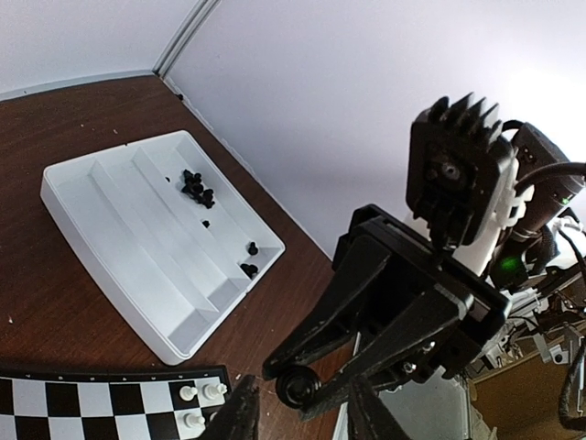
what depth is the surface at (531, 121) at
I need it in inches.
approximately 18.3 in
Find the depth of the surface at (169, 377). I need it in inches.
approximately 10.9 in
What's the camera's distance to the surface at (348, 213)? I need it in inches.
approximately 26.4 in
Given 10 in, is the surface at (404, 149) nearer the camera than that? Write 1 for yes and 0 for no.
0
